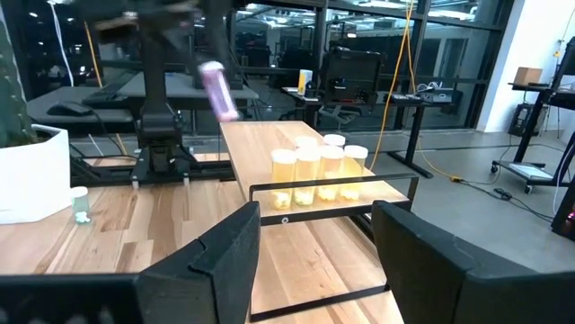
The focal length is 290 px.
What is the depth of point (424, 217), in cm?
225.9
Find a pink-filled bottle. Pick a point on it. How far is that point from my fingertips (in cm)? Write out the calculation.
Where the fingertips would meet: at (321, 211), depth ≈ 10.9 cm
Pink-filled bottle: at (210, 68), depth ≈ 33.0 cm
Ahead = object depth − fingertip depth = 33.0 − 10.9 = 22.1 cm
Right of the fingertips ≈ -10.4 cm
Down from the fingertips ≈ -12.4 cm
Total distance = √(ahead² + right² + down²) = √(22.1² + (-10.4)² + (-12.4)²) = 27.4 cm
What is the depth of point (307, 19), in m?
3.417
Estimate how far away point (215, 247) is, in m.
0.069
